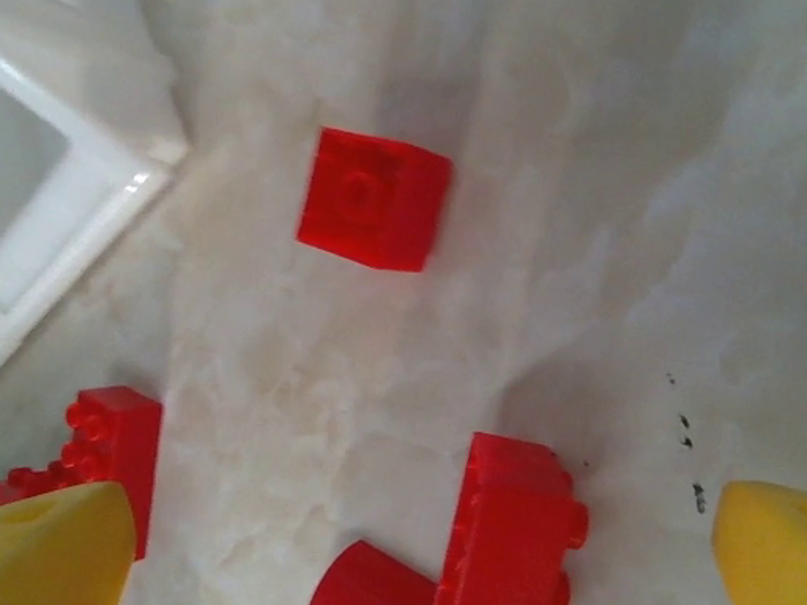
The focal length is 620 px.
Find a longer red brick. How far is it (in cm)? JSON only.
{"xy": [513, 533], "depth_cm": 12.2}
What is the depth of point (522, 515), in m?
0.122
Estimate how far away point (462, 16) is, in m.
0.171
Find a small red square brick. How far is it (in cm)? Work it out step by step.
Location: (374, 197)
Edge pixels: (307, 186), (441, 217)
Size in the image = √((441 − 307)² + (217 − 186)²) = 138 px
Actual size ≈ 3.7 cm
Distance from the camera = focal length × actual size / size in the image = 620 × 3.7 / 138 = 16.6 cm
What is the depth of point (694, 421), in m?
0.133
